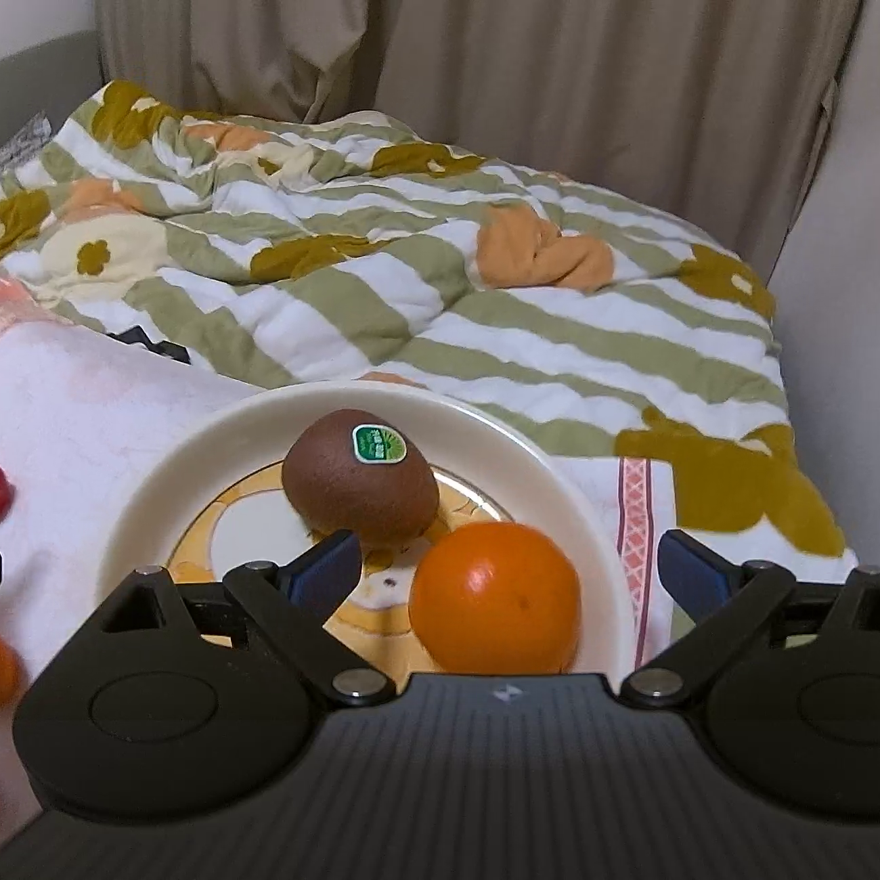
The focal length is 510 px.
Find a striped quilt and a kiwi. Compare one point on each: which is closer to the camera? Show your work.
Striped quilt: pixel (350, 246), depth ≈ 67.8 cm
Kiwi: pixel (369, 493), depth ≈ 17.8 cm
Compare the depths: 17.8 < 67.8
Closer: kiwi
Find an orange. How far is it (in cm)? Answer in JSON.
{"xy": [497, 597], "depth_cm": 15.2}
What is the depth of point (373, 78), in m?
1.063
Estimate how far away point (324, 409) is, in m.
0.215
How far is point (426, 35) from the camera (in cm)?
96.6
